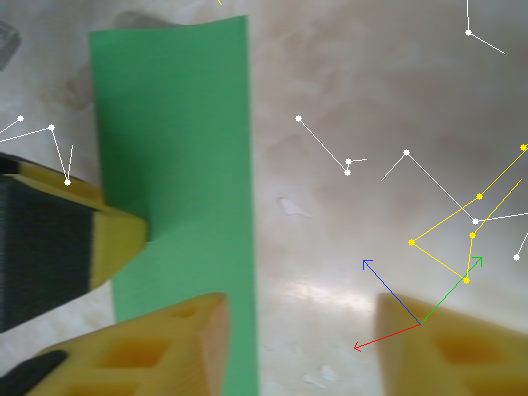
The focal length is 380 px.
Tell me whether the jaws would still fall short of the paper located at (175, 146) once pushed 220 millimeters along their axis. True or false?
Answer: False.
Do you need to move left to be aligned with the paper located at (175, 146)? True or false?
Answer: True.
